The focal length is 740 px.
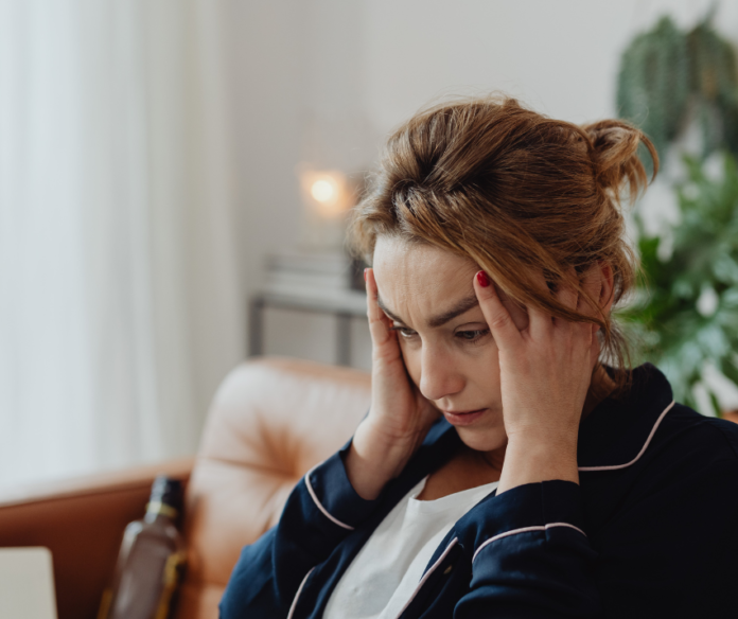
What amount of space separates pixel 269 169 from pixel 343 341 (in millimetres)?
744

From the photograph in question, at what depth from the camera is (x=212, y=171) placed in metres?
2.37

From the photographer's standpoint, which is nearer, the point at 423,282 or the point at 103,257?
the point at 423,282

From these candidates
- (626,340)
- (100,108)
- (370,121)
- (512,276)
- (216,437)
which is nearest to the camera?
(512,276)

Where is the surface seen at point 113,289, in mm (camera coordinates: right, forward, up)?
(-768, 2204, 59)

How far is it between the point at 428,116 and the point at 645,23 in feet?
4.24

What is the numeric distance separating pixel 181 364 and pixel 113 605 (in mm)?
1087

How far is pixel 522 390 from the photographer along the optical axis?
0.77m

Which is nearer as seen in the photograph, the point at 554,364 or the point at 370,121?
the point at 554,364

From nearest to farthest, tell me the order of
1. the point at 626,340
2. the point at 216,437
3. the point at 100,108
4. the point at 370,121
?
the point at 626,340, the point at 216,437, the point at 100,108, the point at 370,121

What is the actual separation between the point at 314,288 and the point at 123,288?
620 mm

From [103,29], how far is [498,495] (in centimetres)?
190

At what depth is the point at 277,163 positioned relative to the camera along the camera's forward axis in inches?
112

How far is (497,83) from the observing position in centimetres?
219

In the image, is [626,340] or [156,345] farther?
[156,345]

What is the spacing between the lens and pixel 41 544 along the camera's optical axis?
4.20 feet

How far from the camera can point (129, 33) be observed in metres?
2.15

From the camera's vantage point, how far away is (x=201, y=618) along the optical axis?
1274mm

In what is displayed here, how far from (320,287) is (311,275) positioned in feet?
0.29

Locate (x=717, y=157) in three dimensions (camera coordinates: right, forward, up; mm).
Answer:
(823, 1760, 359)

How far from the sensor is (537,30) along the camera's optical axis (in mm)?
2089

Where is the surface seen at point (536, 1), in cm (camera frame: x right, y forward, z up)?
(47, 209, 86)

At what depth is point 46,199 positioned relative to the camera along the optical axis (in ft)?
6.85
